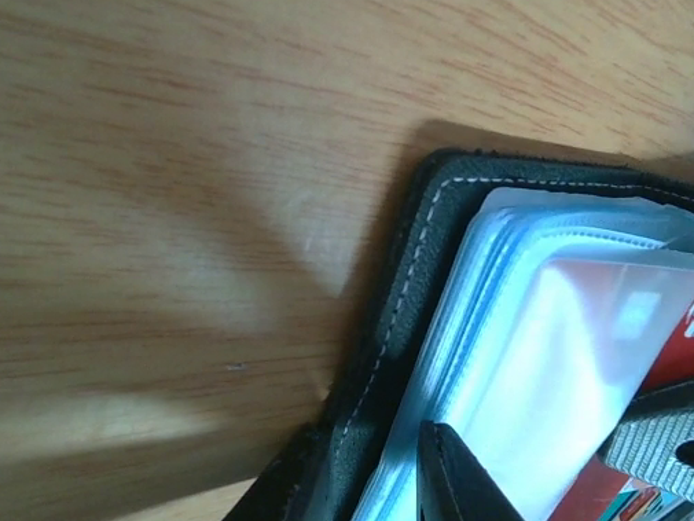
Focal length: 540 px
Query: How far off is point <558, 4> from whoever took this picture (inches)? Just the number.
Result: 2.8
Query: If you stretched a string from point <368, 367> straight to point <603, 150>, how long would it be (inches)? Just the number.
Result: 2.3
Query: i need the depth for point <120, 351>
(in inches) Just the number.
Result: 2.5
